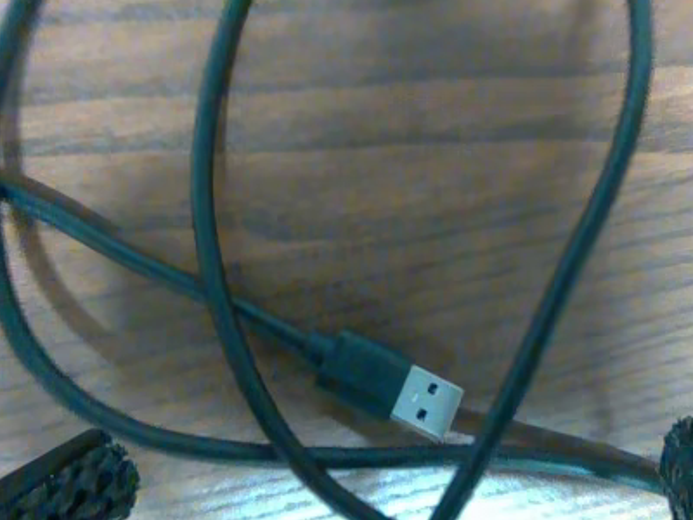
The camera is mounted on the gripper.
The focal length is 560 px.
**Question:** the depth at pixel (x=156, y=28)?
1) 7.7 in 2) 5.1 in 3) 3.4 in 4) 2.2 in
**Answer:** 2) 5.1 in

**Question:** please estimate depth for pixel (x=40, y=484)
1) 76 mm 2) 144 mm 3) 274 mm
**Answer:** 1) 76 mm

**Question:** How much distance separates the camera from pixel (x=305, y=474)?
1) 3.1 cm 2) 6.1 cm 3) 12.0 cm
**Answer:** 3) 12.0 cm

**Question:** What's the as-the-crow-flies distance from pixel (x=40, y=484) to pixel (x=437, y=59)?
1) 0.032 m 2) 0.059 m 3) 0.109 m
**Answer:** 3) 0.109 m

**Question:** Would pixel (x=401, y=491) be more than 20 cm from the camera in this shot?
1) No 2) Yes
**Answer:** 1) No

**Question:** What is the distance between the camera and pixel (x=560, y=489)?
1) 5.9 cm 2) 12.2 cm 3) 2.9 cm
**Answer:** 2) 12.2 cm

